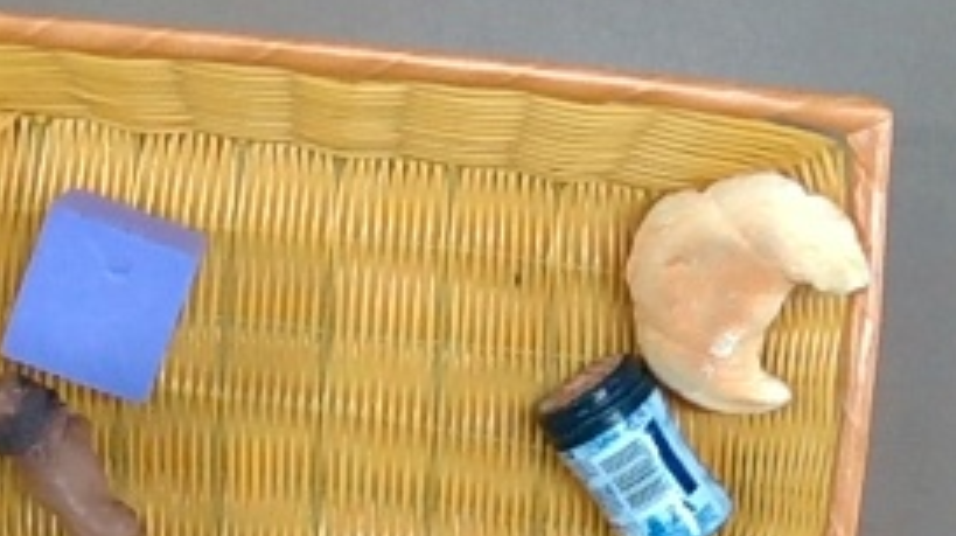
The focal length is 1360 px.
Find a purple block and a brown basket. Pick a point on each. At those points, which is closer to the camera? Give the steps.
Purple block: at (110, 264), depth ≈ 50.2 cm
Brown basket: at (414, 218), depth ≈ 56.6 cm
Depths: 50.2 < 56.6
Answer: purple block
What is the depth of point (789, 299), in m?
0.544
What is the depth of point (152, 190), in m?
0.559
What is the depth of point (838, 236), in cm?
49.9
